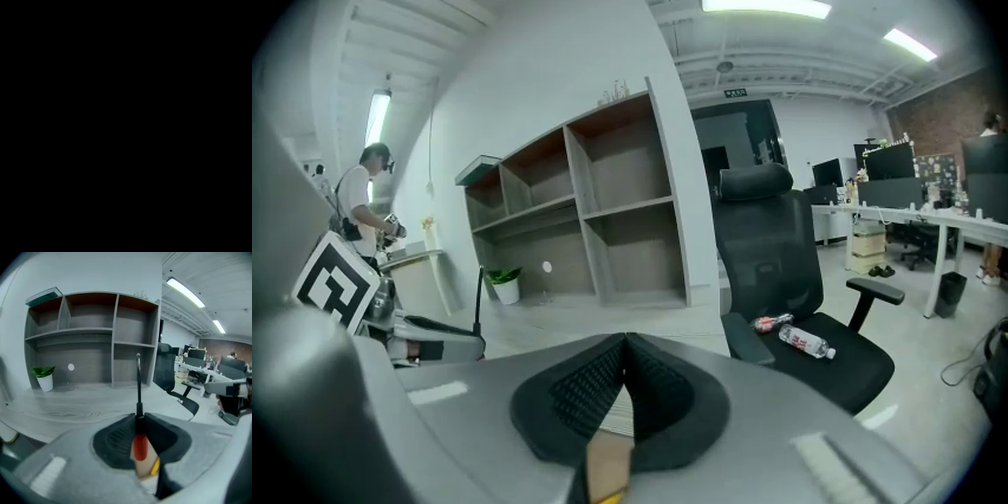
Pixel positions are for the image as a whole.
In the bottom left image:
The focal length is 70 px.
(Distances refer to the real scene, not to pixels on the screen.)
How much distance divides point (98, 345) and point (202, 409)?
2.039 m

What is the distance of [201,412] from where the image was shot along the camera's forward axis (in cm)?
94.2

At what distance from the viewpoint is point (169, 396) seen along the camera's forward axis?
0.381 metres

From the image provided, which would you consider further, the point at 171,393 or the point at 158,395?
the point at 171,393

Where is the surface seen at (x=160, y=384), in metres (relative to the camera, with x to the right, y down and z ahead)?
(0.446, 0.089, 0.892)

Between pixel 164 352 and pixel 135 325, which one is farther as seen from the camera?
pixel 164 352

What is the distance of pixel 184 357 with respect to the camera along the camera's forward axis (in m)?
1.911

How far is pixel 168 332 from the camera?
270.4cm

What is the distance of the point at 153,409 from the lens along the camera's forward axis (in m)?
0.290

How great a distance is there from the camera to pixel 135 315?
42.5cm

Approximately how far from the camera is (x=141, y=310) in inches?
16.22

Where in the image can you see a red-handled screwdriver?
(139, 444)

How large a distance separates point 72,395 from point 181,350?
4303 mm

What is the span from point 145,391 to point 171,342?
3.633 meters

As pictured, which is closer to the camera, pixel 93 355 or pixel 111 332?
pixel 111 332

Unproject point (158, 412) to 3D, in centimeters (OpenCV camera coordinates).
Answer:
(12.9, 14.5, 27.2)

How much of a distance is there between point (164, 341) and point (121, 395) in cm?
345.5

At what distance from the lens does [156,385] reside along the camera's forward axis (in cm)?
51.0
